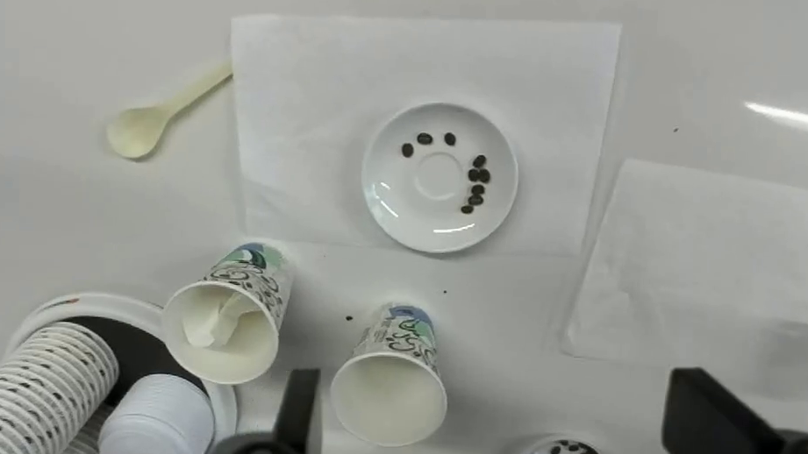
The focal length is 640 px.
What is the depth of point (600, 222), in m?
0.515
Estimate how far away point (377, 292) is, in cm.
57.5
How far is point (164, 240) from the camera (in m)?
0.577
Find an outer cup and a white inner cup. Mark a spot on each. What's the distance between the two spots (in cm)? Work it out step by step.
Outer cup: pixel (388, 387), depth ≈ 51.1 cm
White inner cup: pixel (232, 363), depth ≈ 50.8 cm
Gap across the image ≈ 12.5 cm
Depth gap = 51.1 - 50.8 = 0.3 cm
Total distance = √(gap across the image² + depth gap²) = √(12.5² + 0.3²) = 12.5 cm
